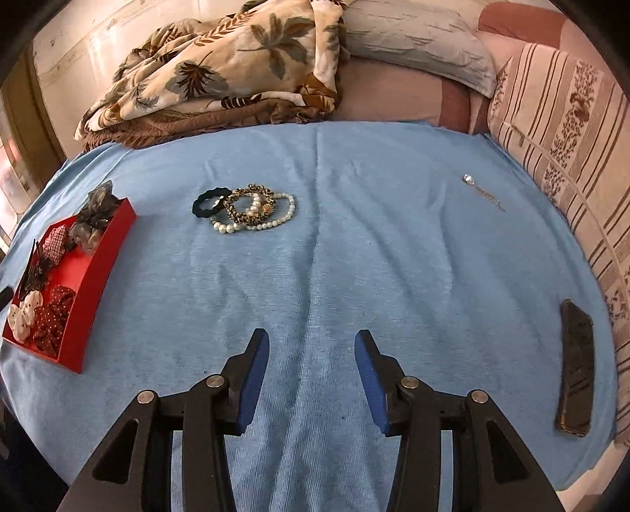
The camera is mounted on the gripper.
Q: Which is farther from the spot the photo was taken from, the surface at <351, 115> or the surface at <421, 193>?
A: the surface at <351, 115>
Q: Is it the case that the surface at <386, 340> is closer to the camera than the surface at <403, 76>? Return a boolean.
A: true
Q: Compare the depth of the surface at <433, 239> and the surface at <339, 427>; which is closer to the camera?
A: the surface at <339, 427>
